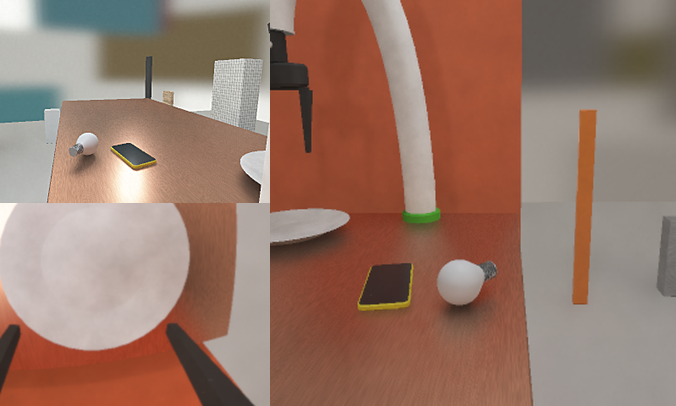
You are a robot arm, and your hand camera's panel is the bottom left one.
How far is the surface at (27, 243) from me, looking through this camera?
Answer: The depth is 270mm.
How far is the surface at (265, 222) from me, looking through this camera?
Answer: The depth is 1448mm.
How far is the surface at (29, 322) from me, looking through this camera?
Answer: The depth is 305mm.
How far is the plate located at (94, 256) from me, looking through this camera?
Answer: The depth is 306mm.
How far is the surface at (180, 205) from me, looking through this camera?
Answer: The depth is 311mm.
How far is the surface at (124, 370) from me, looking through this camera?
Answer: The depth is 496mm.
